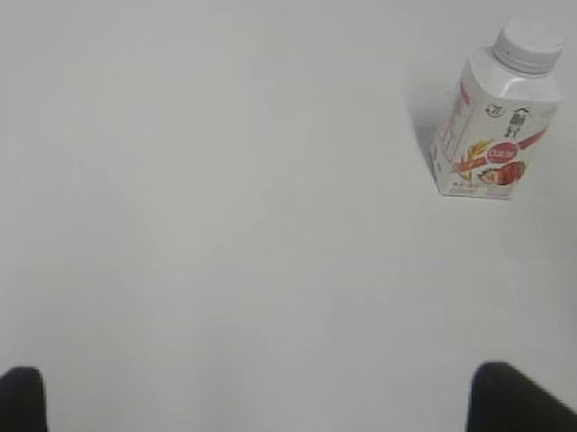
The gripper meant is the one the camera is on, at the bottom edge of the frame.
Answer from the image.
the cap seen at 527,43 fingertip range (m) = 0.387
